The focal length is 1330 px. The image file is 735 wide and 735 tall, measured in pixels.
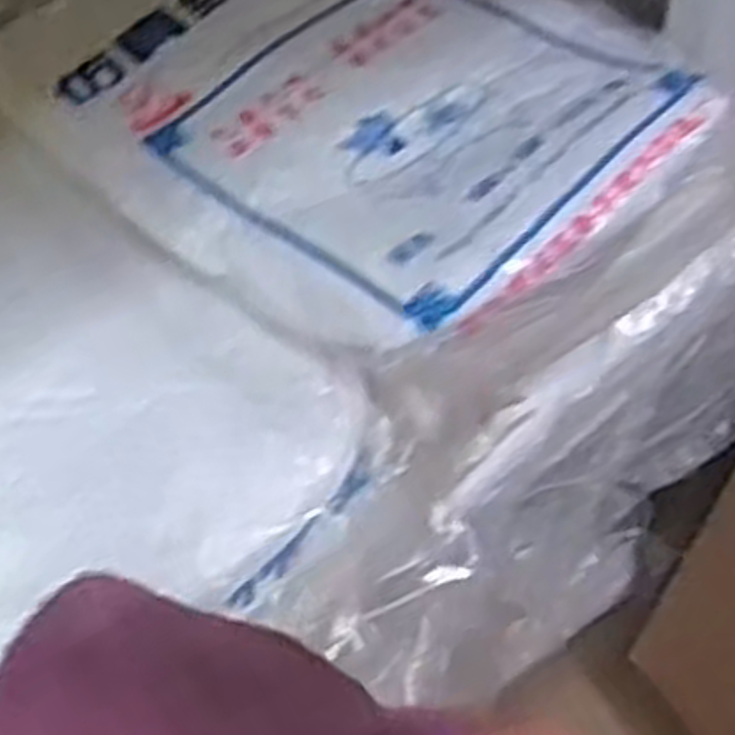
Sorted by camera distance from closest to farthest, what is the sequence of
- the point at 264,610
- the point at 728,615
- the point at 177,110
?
the point at 264,610, the point at 177,110, the point at 728,615

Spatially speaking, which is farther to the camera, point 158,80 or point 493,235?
point 158,80

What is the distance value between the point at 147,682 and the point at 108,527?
0.157 metres

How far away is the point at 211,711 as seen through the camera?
1.272 feet

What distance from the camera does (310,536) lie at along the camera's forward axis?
56.3cm

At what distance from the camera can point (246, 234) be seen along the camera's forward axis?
1.907 ft

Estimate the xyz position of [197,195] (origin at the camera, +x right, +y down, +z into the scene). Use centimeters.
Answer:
(-7.7, -7.7, 59.7)

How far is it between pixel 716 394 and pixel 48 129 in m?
0.358

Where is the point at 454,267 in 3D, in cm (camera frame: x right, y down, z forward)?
(3.5, -4.1, 54.9)

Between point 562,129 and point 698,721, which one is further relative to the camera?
point 698,721

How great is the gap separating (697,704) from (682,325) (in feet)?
1.097

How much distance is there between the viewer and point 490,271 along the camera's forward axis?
0.548 m

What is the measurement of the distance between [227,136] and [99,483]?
178mm

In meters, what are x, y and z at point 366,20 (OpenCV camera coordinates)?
(-0.001, -0.170, 0.664)

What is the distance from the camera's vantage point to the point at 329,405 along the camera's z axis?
0.566m

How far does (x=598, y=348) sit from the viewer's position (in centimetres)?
64.1

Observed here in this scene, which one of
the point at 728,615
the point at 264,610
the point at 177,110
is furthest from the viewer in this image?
the point at 728,615

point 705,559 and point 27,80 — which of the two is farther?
point 705,559

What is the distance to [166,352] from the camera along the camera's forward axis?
582 millimetres

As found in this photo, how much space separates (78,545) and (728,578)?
1.417 ft

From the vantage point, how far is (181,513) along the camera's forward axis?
0.550m

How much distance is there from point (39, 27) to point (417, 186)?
0.741ft

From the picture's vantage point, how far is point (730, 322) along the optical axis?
67.5cm
